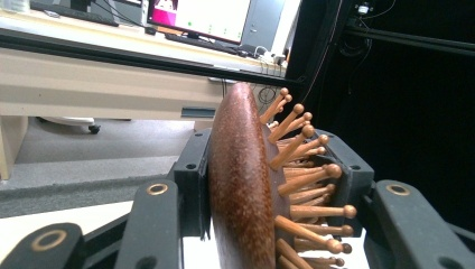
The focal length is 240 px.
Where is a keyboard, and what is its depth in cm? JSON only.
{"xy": [65, 11], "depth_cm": 116.3}
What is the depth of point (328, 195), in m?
0.088
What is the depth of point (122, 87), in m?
1.191
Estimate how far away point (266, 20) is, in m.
4.299
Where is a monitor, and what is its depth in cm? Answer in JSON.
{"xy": [212, 19], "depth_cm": 153.2}
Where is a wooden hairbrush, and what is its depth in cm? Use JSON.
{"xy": [279, 179], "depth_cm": 8.8}
